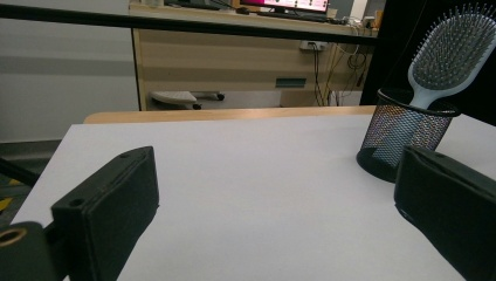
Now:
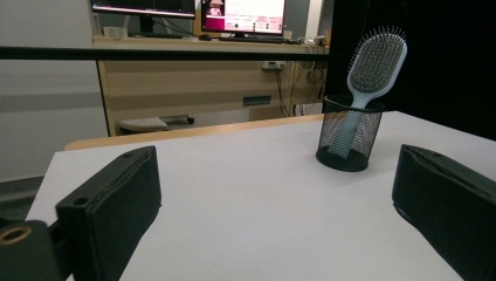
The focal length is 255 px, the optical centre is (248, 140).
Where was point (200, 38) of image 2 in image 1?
[238, 11]
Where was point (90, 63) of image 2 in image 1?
[125, 31]
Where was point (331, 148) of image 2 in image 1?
[378, 152]
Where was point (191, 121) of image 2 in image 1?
[221, 97]
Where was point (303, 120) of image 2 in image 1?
[344, 111]
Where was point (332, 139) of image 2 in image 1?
[380, 141]
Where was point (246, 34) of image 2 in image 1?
[286, 10]
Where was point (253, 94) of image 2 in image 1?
[287, 75]
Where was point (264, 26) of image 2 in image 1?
[308, 2]
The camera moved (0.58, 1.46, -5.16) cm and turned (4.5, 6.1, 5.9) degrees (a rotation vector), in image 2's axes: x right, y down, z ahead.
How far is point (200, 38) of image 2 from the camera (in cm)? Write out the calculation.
Match in image 1: (238, 11)
Lens distortion: small
Without the rotation = (238, 11) rotated by (-4.5, -6.1, -5.9) degrees = (200, 37)
Shift in y = 37 − 38 = -1 px, too small to triangulate
Estimated depth ≈ 152.3 cm
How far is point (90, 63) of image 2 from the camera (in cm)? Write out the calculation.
Match in image 1: (125, 31)
Lens distortion: small
Without the rotation = (125, 31) rotated by (-4.5, -6.1, -5.9) degrees = (84, 63)
Shift in x = 84 − 90 = -6 px, too small to triangulate
Estimated depth ≈ 118.3 cm
